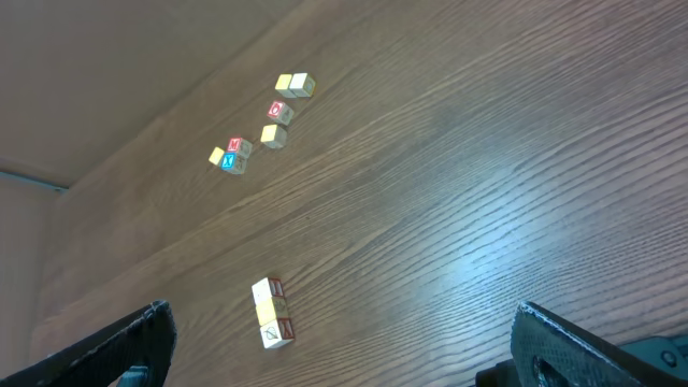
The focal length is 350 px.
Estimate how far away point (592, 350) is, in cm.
6.6
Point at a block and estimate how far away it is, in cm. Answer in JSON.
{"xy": [277, 329], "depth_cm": 46.5}
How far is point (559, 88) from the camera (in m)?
0.405
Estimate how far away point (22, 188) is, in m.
0.991
